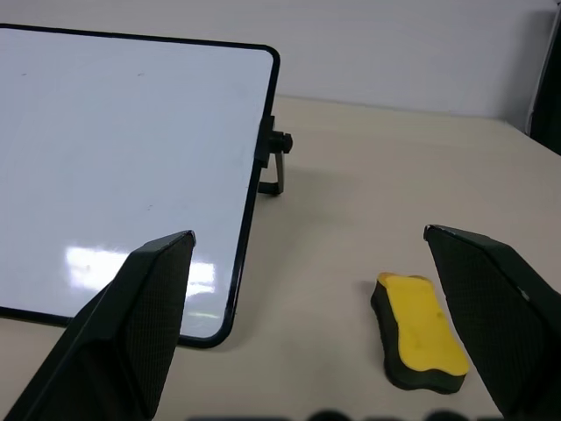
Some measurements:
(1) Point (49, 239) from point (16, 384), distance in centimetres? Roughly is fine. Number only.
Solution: 8
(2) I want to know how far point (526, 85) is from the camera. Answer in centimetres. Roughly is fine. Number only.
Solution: 65
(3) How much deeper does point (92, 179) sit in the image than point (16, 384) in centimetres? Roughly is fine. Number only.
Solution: 4
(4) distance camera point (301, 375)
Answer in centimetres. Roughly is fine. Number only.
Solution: 19
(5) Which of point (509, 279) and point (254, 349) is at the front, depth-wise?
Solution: point (509, 279)
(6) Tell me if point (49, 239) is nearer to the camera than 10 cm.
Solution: No.
